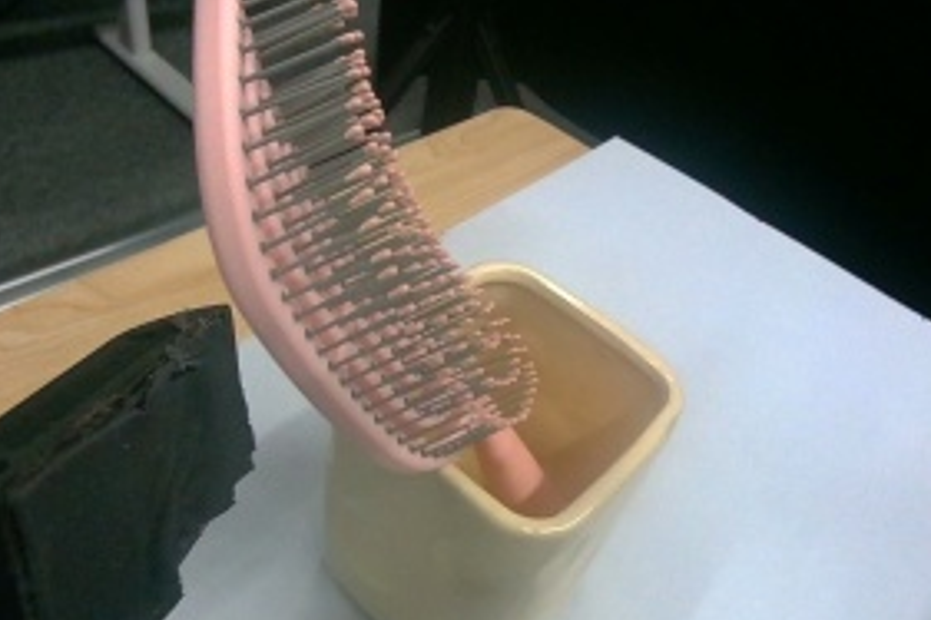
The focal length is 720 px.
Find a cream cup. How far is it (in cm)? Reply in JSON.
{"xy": [492, 522], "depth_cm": 17.1}
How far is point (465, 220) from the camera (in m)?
0.464
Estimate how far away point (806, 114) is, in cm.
102.9
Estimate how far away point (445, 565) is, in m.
0.193
